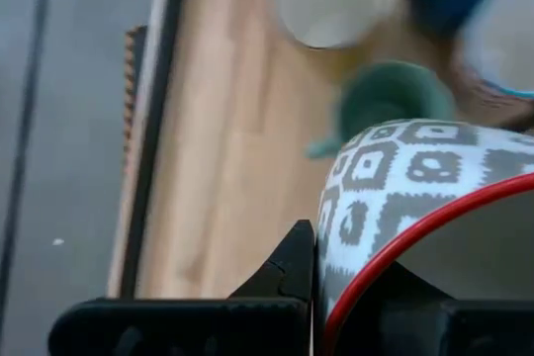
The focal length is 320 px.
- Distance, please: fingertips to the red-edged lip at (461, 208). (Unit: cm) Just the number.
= 5.7
